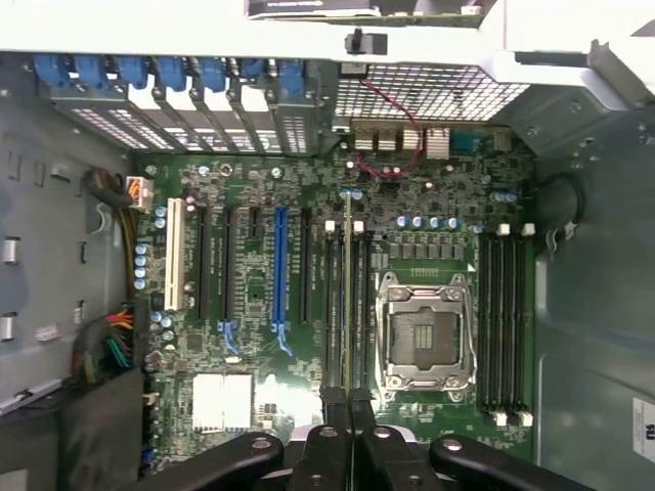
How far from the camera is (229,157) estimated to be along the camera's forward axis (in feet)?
1.067

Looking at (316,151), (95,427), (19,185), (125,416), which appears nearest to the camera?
(19,185)

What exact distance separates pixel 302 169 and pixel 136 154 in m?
0.134

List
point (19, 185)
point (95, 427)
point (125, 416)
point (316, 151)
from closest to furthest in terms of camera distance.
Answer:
point (19, 185)
point (95, 427)
point (125, 416)
point (316, 151)

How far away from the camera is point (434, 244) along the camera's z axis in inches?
12.77

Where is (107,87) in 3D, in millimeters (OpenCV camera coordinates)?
(-116, -87, 212)

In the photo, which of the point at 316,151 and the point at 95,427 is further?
the point at 316,151

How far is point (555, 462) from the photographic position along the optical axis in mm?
295

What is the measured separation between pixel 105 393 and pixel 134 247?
0.118 meters

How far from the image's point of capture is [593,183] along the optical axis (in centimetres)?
26.2

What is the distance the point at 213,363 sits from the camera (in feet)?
1.048

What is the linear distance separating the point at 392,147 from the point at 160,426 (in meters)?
0.285

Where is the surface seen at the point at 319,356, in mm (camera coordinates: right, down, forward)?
(-5, 85, 321)

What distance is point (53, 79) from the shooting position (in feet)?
0.672

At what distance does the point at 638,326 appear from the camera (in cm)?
22.2

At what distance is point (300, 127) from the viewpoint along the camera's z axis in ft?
0.831

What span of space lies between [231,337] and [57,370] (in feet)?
0.370

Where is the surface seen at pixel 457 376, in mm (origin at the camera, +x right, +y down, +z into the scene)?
(104, 101, 319)

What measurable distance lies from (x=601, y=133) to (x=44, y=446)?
34.0cm

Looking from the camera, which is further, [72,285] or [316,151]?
[316,151]

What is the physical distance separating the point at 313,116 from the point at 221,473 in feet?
0.640

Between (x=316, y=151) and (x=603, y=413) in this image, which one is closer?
(x=603, y=413)

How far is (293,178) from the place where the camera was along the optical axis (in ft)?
1.069
